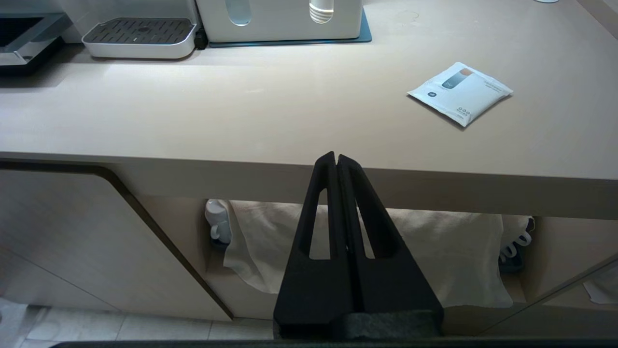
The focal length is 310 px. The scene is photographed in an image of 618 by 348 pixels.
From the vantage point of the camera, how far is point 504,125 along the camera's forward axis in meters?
0.426

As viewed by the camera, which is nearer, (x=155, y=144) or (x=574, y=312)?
(x=155, y=144)

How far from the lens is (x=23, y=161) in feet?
1.480

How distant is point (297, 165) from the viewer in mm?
392

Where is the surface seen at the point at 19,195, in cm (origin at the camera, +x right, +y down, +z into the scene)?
(-47.4, 2.8, 50.8)

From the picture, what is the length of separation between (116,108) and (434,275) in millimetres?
741

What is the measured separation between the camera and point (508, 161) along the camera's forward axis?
387mm

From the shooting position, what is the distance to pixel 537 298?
2.392 feet

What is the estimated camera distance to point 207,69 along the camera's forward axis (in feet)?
1.725

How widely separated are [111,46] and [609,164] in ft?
2.484

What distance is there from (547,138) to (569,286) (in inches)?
17.02

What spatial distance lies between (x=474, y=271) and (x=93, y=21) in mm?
949

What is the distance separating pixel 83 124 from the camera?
0.452m

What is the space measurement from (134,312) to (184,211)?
2.408 ft

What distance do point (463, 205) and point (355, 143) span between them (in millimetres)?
177

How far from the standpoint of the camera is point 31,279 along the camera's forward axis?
898 millimetres

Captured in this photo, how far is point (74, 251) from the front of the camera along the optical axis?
68.7 centimetres

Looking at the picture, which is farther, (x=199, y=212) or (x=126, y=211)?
(x=199, y=212)

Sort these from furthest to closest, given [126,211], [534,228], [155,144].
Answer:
[534,228] > [126,211] > [155,144]

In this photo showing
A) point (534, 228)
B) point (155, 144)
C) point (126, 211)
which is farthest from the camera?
point (534, 228)

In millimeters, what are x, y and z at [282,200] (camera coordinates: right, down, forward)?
(-39, 31, 457)

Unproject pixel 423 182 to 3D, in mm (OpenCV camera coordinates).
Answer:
(146, 4, 398)

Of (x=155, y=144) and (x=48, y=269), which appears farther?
(x=48, y=269)
